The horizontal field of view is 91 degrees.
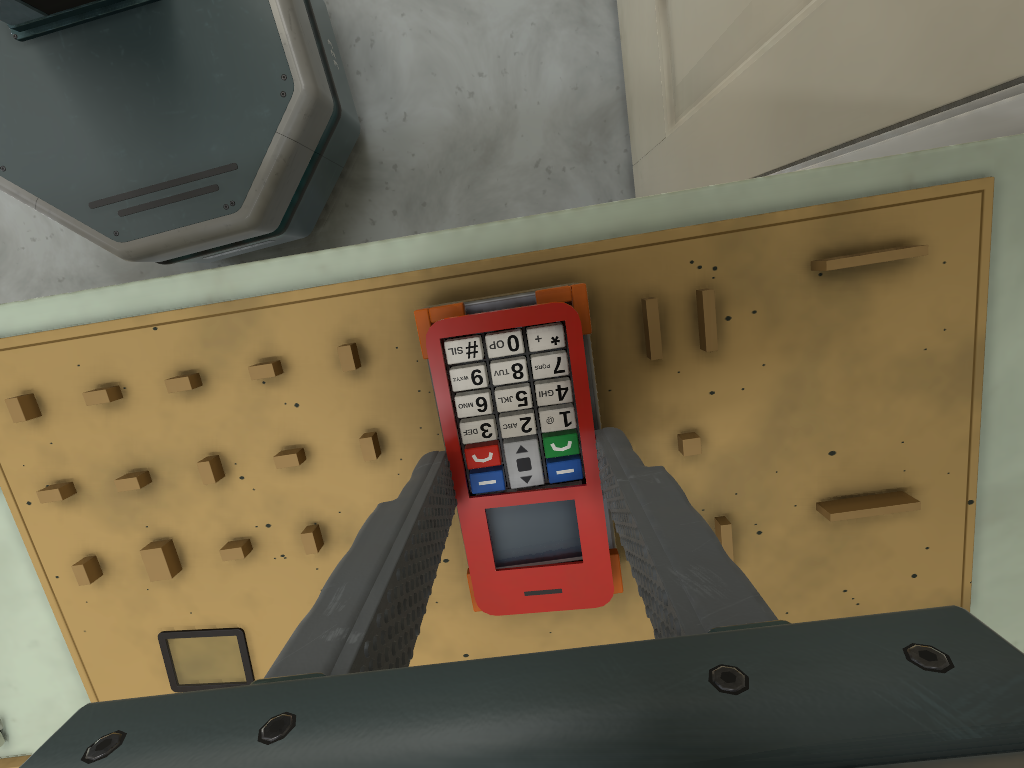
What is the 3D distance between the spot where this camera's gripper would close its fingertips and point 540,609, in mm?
64

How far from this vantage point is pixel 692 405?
0.228m

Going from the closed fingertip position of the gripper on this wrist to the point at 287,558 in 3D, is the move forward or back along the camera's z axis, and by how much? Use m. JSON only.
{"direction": "forward", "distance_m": 0.043}

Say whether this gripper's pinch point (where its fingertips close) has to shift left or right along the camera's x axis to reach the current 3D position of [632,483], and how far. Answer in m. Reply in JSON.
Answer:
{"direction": "right", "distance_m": 0.030}

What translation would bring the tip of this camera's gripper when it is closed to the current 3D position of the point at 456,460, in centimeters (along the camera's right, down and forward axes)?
(-2.7, -0.3, -0.3)

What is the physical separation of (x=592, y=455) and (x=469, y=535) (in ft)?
0.203

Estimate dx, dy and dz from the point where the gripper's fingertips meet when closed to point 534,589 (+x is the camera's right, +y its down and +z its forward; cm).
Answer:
(0.5, 5.3, 0.7)

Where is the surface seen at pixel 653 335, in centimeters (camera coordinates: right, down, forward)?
(6.0, -2.1, 21.3)

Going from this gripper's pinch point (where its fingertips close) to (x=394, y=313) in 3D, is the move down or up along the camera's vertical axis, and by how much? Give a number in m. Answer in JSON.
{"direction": "up", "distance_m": 0.065}

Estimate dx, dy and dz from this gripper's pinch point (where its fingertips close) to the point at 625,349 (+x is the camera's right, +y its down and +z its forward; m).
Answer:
(0.045, -0.049, 0.017)

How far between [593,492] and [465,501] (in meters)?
0.052

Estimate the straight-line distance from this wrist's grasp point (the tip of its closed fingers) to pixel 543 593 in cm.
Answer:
5.6

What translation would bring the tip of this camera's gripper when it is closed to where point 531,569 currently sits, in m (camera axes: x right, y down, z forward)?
(0.003, 0.044, 0.005)

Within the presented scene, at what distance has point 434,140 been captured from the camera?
100.2 cm

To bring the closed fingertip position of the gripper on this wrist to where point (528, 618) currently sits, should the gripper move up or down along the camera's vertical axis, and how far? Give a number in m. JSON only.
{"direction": "down", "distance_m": 0.085}

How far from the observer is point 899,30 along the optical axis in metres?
0.311

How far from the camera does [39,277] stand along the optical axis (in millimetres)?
1073

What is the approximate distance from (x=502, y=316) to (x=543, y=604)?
0.405 ft

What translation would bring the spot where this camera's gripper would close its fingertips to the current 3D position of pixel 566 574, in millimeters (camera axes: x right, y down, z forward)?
(18, 46, 5)

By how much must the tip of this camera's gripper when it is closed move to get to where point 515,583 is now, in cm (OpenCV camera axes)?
(-0.4, 5.0, 0.8)
